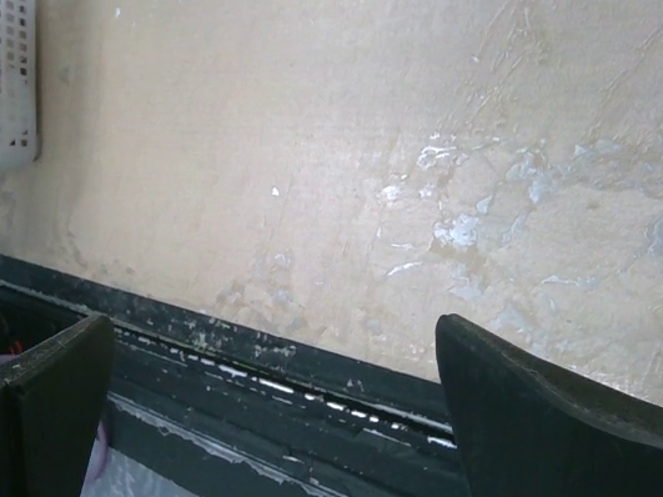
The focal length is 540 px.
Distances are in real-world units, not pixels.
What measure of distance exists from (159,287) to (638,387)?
1.070ft

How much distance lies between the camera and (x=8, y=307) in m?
0.529

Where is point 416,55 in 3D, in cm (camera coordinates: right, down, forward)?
(4.5, -10.5, 30.6)

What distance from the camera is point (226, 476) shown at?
392 millimetres

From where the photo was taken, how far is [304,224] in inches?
13.80

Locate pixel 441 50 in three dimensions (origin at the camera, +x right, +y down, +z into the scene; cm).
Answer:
(5.7, -10.5, 29.9)

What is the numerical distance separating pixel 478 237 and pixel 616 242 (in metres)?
0.063

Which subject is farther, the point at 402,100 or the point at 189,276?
the point at 189,276

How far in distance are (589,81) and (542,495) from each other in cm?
22.7

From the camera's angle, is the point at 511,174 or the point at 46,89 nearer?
the point at 511,174

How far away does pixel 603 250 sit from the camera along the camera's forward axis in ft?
0.880

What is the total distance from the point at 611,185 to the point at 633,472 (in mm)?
223

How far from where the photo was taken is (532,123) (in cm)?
28.0

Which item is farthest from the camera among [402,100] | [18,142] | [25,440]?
[18,142]

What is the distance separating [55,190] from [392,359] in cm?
35.5

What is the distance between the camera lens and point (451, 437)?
31.1cm

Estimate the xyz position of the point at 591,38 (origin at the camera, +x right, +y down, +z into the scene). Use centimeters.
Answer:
(11.9, -9.7, 26.5)

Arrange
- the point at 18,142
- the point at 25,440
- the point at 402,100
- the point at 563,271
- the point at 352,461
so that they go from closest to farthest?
the point at 25,440 < the point at 563,271 < the point at 402,100 < the point at 352,461 < the point at 18,142

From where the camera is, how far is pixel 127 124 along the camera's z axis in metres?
0.428

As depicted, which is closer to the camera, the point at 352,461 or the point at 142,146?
the point at 352,461

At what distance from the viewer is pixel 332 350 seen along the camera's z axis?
0.347 m

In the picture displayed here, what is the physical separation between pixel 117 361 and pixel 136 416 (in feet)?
0.168

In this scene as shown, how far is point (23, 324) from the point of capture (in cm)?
51.4
